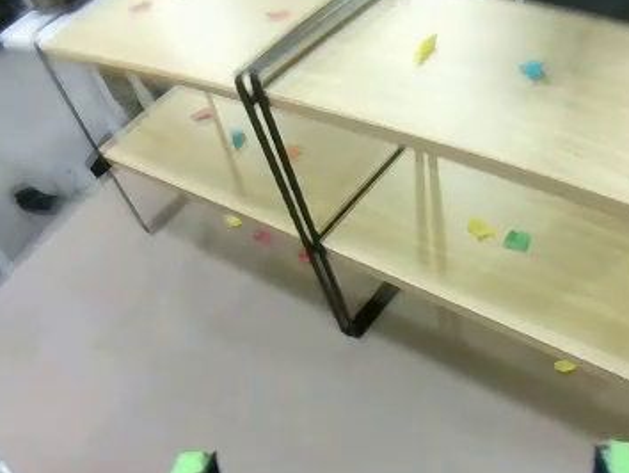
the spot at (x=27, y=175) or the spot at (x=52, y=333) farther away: The spot at (x=27, y=175).
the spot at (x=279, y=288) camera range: 824 mm.
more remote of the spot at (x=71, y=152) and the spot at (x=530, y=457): The spot at (x=71, y=152).
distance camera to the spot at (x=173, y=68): 576 mm.
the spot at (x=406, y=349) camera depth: 710 mm.
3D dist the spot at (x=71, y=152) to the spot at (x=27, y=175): 260 mm.
